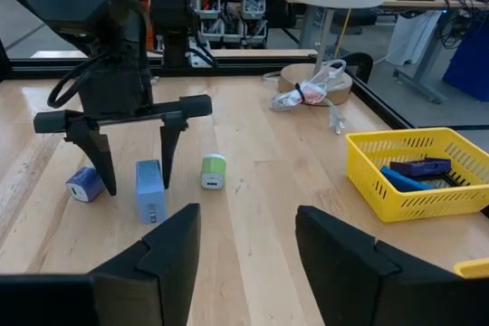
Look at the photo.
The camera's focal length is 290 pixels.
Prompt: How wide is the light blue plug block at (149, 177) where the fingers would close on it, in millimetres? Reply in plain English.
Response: From the image, the width of the light blue plug block at (149, 177) is estimated at 27 mm.

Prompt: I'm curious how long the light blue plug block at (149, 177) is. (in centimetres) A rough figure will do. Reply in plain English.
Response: The object referred to as the light blue plug block at (149, 177) is roughly 7 cm long.

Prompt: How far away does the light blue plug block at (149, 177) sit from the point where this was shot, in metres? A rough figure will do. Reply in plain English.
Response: Measured from the camera, the light blue plug block at (149, 177) is 0.31 m away.

